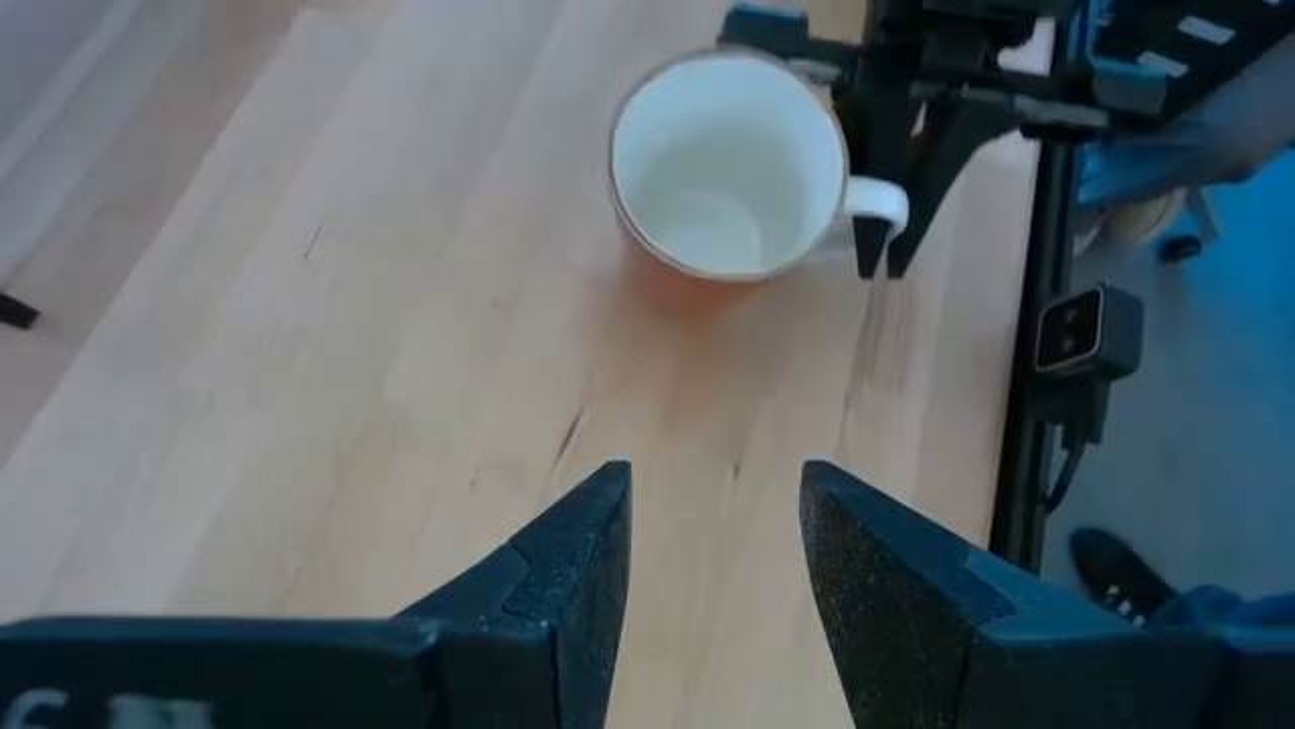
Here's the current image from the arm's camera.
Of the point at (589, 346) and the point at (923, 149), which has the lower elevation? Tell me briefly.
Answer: Of the point at (589, 346) and the point at (923, 149), the point at (589, 346) is lower.
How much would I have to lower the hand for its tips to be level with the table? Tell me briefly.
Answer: The tool tip's height over the table is 23.1 centimeters.
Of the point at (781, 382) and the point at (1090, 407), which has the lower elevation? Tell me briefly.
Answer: The one that's lower is the point at (781, 382).
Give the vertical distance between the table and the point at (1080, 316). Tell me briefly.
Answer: The point at (1080, 316) is 4.4 centimeters above the table.
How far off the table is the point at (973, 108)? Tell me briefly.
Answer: Relative to the table, the height of the point at (973, 108) is 13.4 centimeters.
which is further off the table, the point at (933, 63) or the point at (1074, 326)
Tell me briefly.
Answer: The one that's higher is the point at (933, 63).
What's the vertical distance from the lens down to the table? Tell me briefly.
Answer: The lens's height over the table is 33.9 centimeters.
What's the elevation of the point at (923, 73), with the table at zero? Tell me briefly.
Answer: The point at (923, 73) is 13.6 centimeters above the table.
